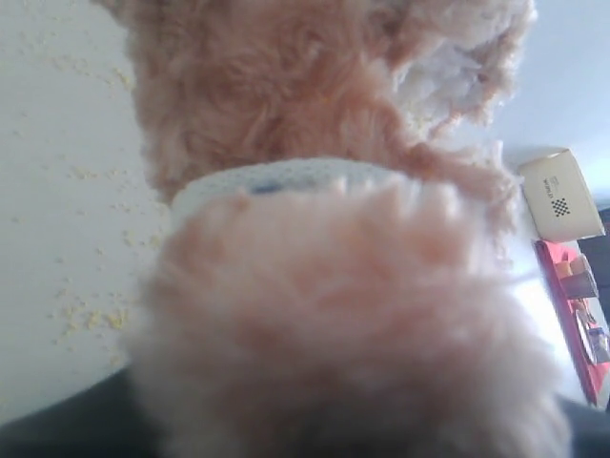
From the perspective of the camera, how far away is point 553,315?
108.8cm

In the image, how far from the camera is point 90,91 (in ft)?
0.901

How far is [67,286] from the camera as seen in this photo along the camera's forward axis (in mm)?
225

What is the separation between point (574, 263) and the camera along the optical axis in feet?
4.575

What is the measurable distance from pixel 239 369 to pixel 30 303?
18.2 cm

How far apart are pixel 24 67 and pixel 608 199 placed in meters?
2.460

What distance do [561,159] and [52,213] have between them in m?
1.329

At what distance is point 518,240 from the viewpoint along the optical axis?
1.039 m

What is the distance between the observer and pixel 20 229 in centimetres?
21.7

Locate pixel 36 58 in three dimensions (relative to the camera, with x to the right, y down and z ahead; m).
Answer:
(-0.143, -0.080, 0.255)

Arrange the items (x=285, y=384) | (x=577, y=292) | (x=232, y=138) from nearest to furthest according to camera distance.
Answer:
(x=285, y=384)
(x=232, y=138)
(x=577, y=292)

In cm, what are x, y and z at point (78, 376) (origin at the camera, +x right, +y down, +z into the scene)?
(-10.2, 7.7, 21.5)

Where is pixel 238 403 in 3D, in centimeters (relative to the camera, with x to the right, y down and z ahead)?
(-0.9, 2.7, 6.5)

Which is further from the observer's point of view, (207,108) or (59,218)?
(59,218)

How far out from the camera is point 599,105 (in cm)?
102.4

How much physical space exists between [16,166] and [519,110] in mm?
940

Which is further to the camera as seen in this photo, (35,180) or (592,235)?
(592,235)

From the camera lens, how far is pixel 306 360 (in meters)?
0.065

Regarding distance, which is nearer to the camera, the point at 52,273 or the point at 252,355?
the point at 252,355

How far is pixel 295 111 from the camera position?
3.62 inches

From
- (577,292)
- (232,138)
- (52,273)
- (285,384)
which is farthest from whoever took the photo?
(577,292)

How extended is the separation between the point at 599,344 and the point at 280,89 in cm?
159.4
